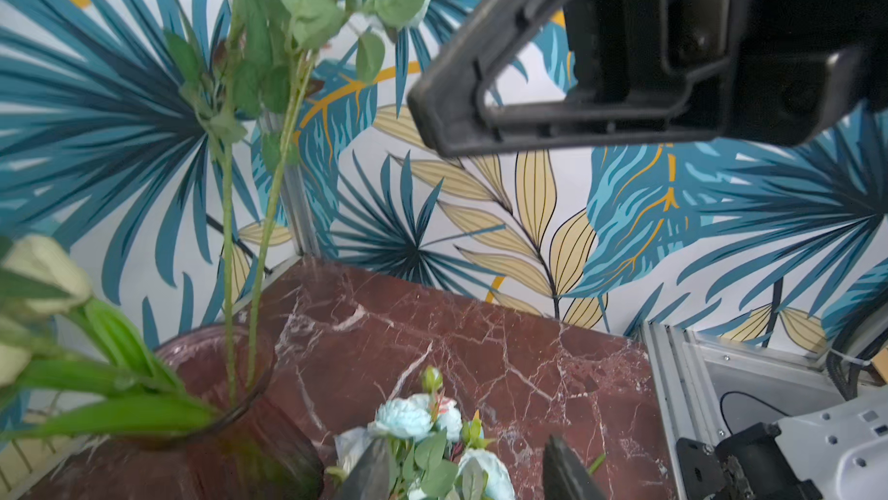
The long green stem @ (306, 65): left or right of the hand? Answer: left
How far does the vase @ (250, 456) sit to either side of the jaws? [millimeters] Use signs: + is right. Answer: -178
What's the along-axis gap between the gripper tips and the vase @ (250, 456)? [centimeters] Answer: 11.1
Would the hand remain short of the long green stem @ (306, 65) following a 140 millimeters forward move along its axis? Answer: Yes
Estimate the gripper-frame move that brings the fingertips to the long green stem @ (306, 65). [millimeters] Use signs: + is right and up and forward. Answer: [-117, 100, 212]
